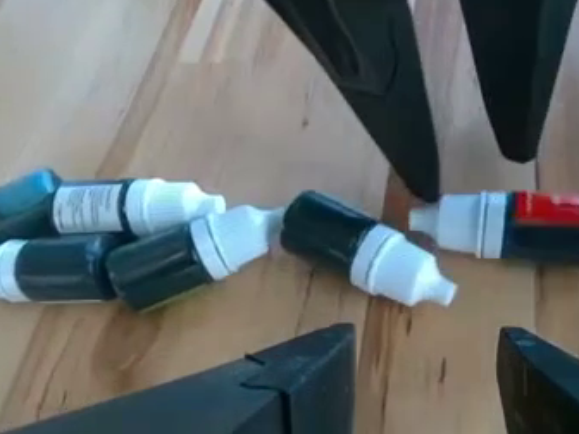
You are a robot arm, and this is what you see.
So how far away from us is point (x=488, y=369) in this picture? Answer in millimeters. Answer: Around 134 mm
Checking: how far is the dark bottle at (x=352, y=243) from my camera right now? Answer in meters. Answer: Around 0.147 m
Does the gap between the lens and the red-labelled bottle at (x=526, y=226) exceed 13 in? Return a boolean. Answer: False
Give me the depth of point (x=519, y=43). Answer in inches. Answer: Around 5.6 in
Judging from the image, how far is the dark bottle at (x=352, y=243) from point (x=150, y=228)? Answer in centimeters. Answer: Around 6.0 cm
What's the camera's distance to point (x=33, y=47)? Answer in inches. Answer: Around 10.1 in
